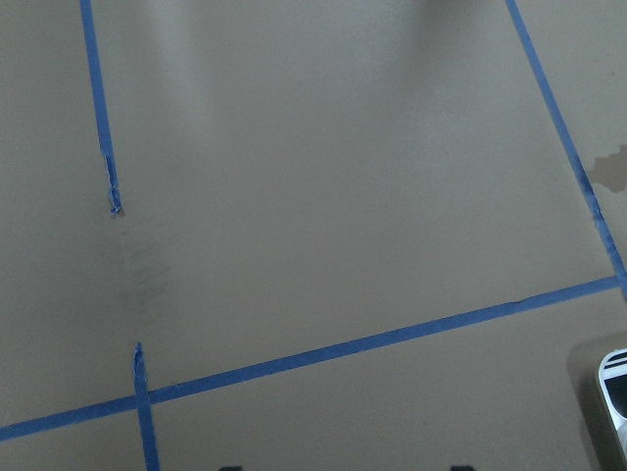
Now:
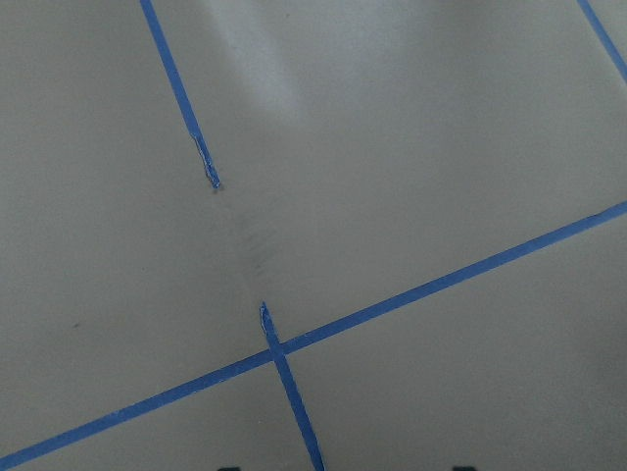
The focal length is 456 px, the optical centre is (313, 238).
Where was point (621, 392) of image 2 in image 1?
out of view
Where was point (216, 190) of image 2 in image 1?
[114, 215]
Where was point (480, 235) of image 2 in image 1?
[386, 305]
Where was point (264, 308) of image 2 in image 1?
[138, 350]
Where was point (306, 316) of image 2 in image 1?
[182, 365]
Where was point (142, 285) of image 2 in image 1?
[15, 304]
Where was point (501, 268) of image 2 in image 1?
[402, 345]
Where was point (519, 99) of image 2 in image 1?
[455, 167]
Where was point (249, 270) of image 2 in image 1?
[131, 306]
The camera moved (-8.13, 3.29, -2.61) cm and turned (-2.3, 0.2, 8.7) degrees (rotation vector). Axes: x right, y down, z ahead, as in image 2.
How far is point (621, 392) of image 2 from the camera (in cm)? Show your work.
Match in image 1: out of view, so can't triangulate
Estimated depth ≈ 37.5 cm
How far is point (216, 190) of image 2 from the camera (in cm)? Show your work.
Match in image 1: (114, 215)
Lens distortion: small
Without the rotation = (114, 215) rotated by (2.3, -0.2, -8.7) degrees = (109, 227)
Parallax in x = 109 − 216 = -107 px
Pixels from centre = 109 − 313 = -204 px
Depth = (focal length × move right − pixels from centre × move ahead) ÷ parallax = (456 × (-8.13) − (-204) × (-2.61)) ÷ (-107) = (-3707.28 − 532.44) ÷ (-107) = -4239.72 ÷ (-107) = 39.6 cm
